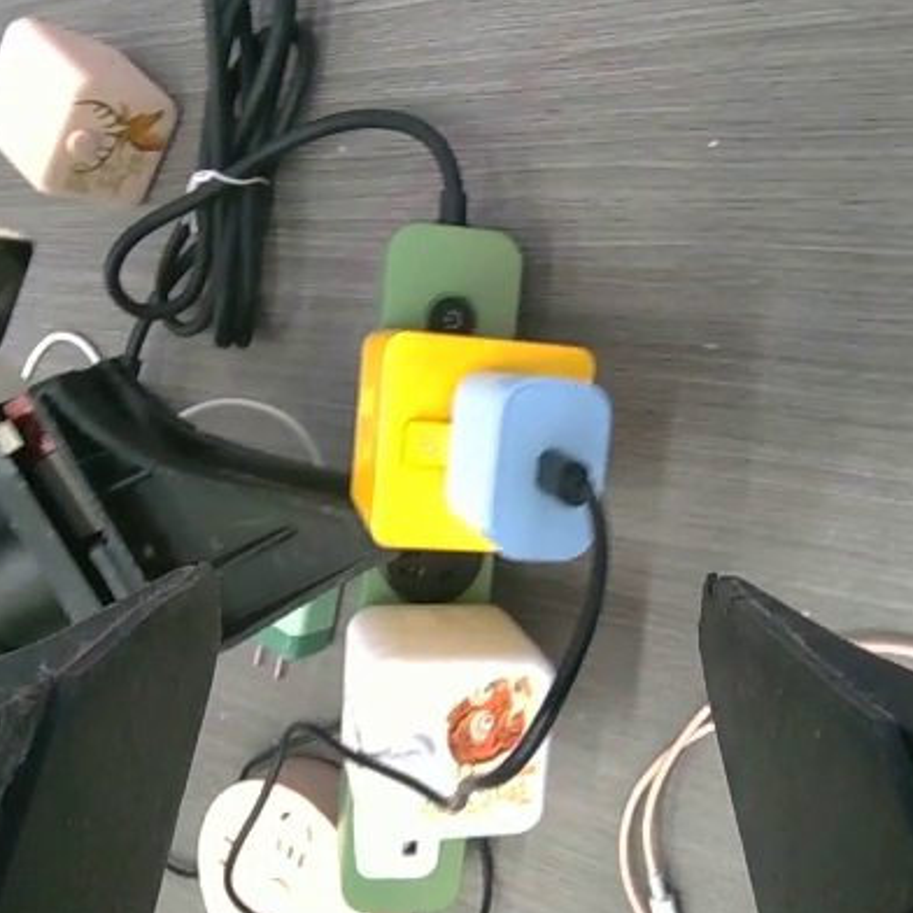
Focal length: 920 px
| the yellow cube ahead of fingertips along the approach axis | 0.096 metres |
